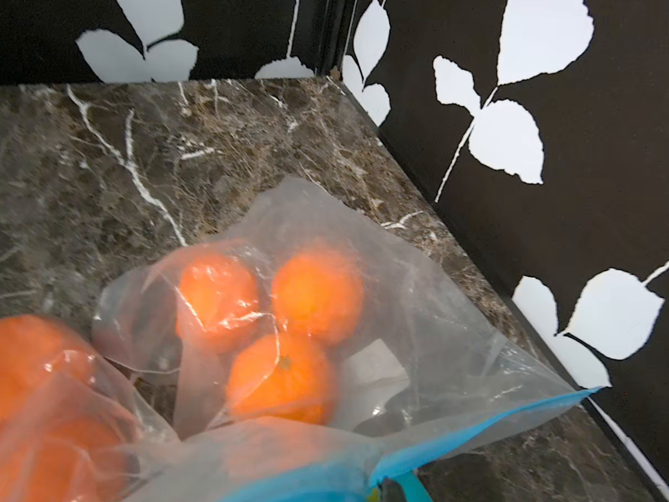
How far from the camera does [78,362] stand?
0.724ft

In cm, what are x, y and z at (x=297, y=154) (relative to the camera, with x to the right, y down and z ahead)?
(-4.3, -11.0, 48.3)

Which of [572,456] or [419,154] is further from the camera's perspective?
[419,154]

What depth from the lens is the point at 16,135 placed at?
15.55 inches

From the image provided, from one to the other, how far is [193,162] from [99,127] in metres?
0.102

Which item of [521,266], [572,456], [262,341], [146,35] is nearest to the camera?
[262,341]

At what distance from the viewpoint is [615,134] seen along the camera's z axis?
1.072ft

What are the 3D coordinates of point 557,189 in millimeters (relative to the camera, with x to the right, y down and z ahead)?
(233, -58, 379)

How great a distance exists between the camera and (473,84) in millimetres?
441

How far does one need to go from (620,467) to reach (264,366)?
0.350 meters

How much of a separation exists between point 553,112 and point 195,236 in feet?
1.211

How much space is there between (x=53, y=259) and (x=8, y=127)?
0.167 metres

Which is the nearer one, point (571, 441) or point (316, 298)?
point (316, 298)

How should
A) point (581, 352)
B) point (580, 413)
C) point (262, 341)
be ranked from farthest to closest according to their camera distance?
point (581, 352) > point (580, 413) > point (262, 341)

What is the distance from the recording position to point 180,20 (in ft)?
1.726

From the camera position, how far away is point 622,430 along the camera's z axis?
1.188 feet

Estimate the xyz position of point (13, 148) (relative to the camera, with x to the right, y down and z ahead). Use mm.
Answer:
(-303, -88, 384)

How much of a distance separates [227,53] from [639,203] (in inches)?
21.58

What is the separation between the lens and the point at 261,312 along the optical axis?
0.904 ft

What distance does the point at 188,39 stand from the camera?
54.4cm

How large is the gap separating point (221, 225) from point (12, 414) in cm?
22.3

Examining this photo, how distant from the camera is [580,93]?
34.6 centimetres

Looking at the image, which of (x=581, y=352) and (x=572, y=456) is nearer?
(x=572, y=456)
